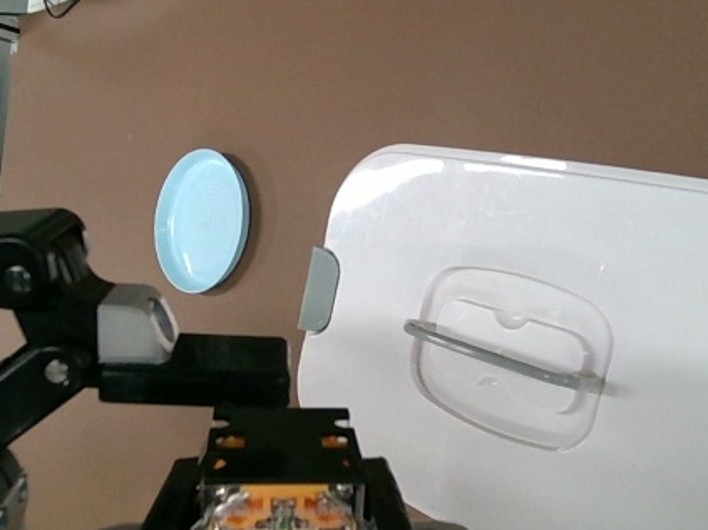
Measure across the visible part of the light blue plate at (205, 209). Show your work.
Physical span ≈ 17.7 cm
Opposite edges: (201, 149), (201, 291)
Span in pixels = 291 − 149 = 142 px
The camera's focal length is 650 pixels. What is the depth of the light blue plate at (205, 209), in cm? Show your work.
Distance = focal length × physical span / span in pixels = 650 × 17.7 / 142 = 81.0 cm
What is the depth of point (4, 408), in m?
0.147
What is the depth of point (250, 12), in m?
0.800
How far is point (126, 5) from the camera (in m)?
0.992
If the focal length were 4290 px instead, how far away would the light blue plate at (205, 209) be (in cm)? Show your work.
Distance = focal length × physical span / span in pixels = 4290 × 17.7 / 142 = 534.7 cm
